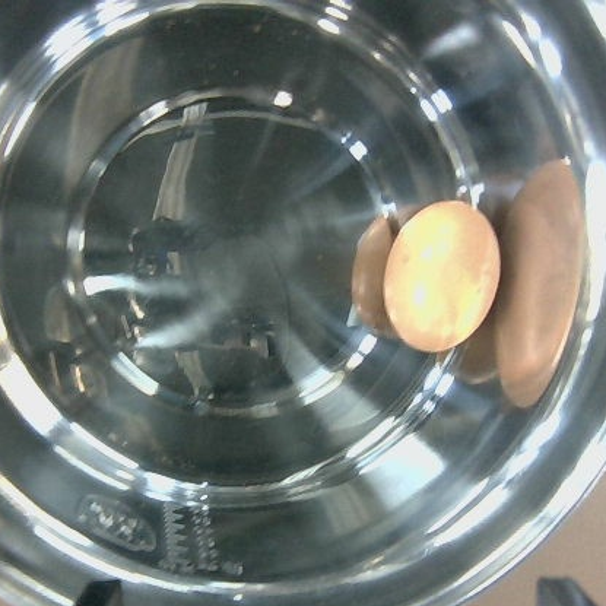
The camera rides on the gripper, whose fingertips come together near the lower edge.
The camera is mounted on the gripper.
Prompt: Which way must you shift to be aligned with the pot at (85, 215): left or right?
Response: left

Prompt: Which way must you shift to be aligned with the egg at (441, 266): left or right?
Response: right

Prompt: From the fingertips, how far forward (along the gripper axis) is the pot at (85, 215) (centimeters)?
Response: approx. 11.9 cm

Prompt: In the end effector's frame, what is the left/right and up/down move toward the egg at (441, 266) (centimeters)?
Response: 4.8 cm right, then 7.9 cm up

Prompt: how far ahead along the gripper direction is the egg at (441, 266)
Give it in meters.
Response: approx. 0.088 m

